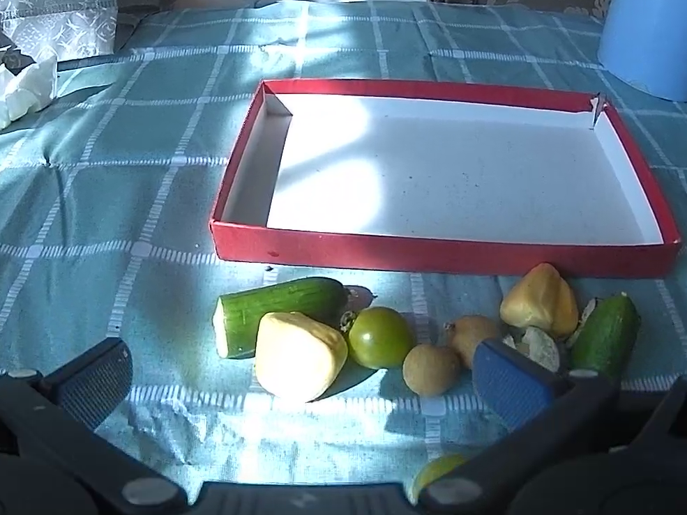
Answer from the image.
With the camera looking straight north, which compass direction, west or east, leads from the green tomato at pixel (381, 336) toward the cut cucumber?
=> West
If the cut cucumber is towed to the right on screen, is it being pulled toward the green tomato at pixel (381, 336)?
=> Yes
